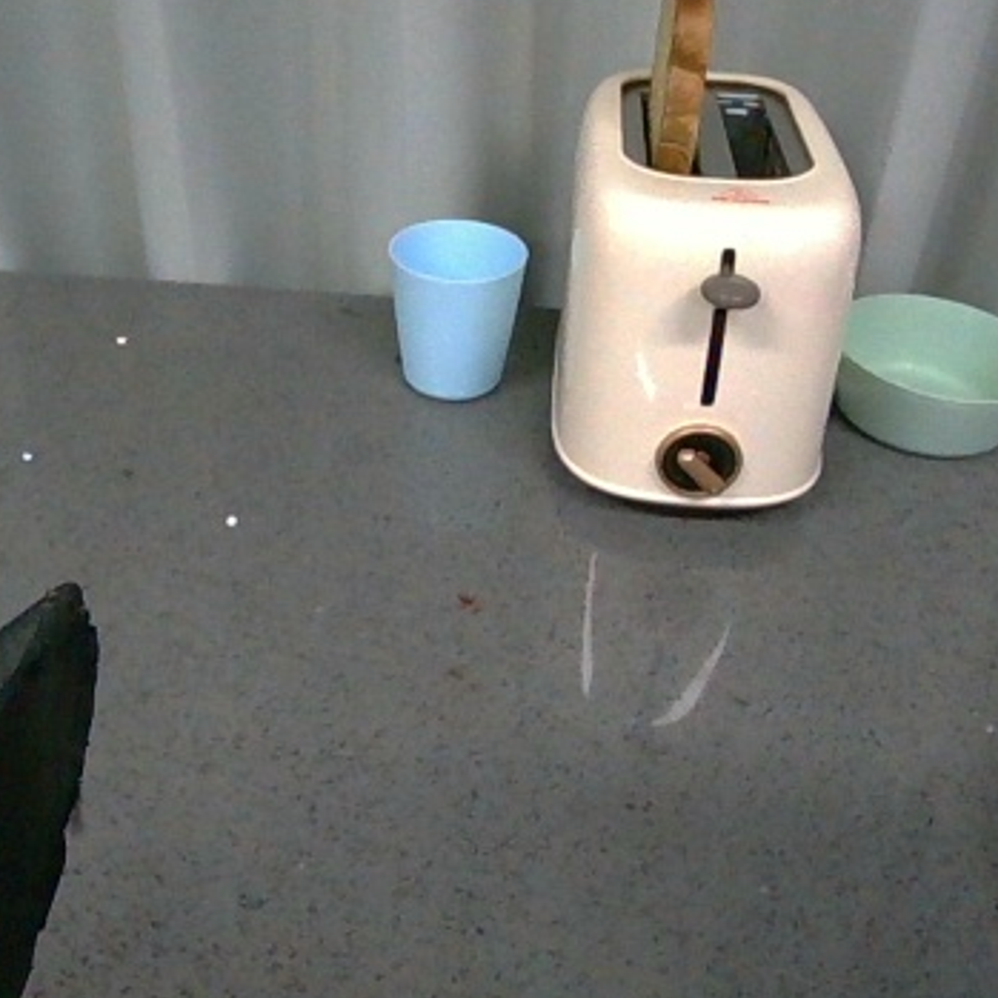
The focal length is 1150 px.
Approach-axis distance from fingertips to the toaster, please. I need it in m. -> 0.360 m
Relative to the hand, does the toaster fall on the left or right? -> Right
